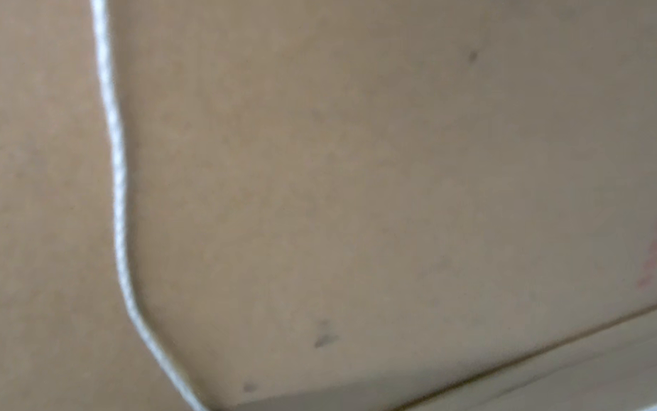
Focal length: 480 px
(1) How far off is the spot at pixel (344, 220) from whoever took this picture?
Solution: I'd say 73 millimeters.
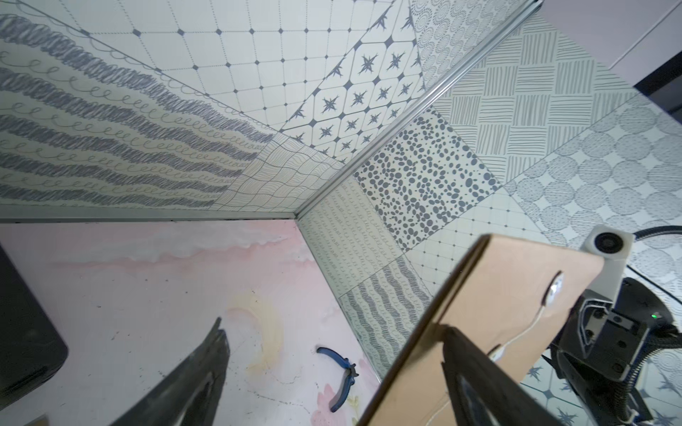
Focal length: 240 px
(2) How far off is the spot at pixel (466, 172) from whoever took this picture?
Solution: I'd say 721 millimeters.
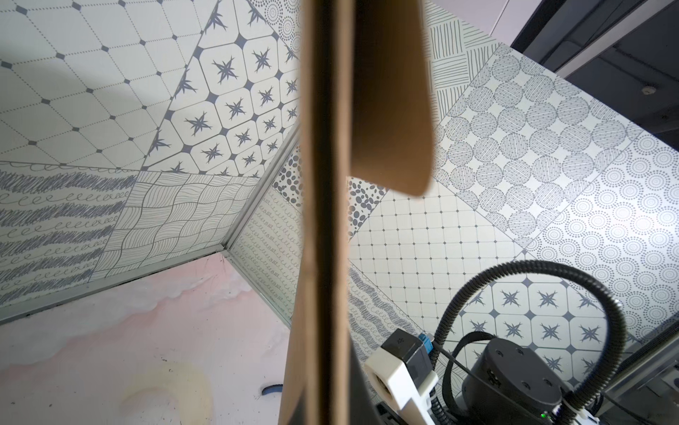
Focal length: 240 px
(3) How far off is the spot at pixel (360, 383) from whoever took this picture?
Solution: I'd say 67 millimeters.
